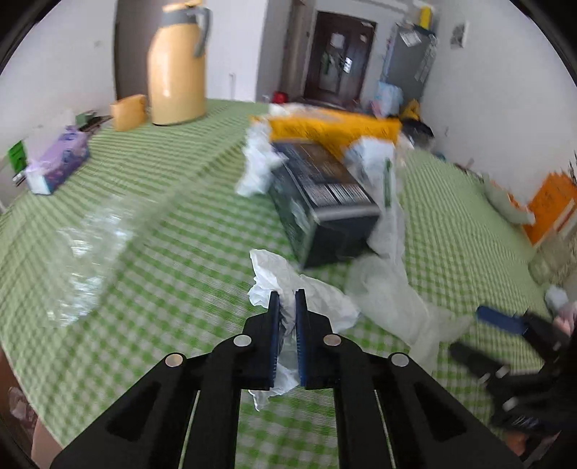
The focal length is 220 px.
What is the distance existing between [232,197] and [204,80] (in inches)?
15.31

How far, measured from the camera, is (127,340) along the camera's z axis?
127mm

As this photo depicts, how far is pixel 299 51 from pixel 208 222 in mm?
4453

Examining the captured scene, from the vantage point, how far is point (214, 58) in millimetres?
2027

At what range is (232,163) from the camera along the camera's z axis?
0.30 m

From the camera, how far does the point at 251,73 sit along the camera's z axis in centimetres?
212.5

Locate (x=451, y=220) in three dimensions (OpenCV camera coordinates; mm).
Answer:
(274, -37, 292)

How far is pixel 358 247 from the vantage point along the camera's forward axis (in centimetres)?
19.2

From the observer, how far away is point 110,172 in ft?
0.88

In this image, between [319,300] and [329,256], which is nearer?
[319,300]

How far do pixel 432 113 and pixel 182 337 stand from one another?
8.803 ft

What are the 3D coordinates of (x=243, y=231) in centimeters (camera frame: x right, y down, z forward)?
(-4.2, -1.1, 21.7)

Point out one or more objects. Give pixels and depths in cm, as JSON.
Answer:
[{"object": "green checked tablecloth", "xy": [173, 188], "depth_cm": 25.1}, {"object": "crumpled white tissue", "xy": [317, 299], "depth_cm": 12.8}]

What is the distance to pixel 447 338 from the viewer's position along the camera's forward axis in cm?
15.8

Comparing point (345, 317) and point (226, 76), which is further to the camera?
point (226, 76)

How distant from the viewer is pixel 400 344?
0.15 m

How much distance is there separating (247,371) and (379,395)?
0.05 meters

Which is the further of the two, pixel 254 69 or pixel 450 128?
pixel 254 69
